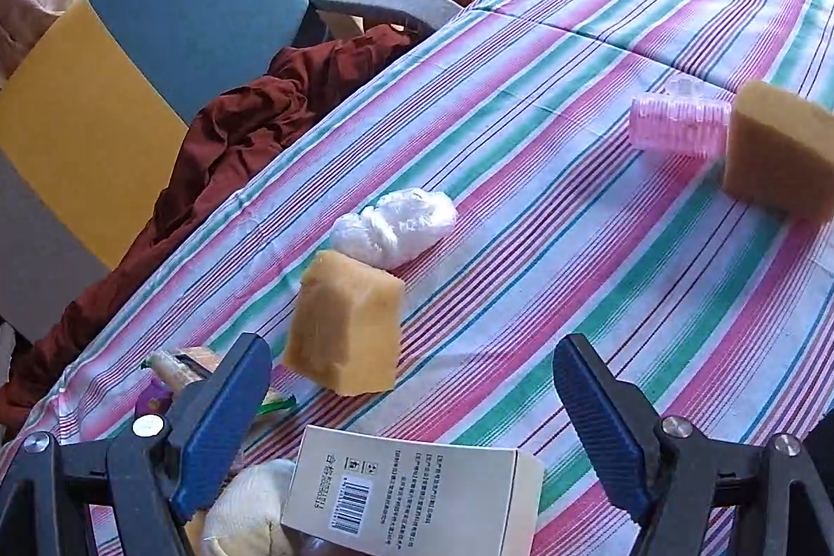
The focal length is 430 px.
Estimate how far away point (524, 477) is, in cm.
13.2
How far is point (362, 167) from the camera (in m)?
0.36
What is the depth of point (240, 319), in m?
0.31
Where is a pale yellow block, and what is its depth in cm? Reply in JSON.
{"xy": [344, 334], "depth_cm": 20.6}
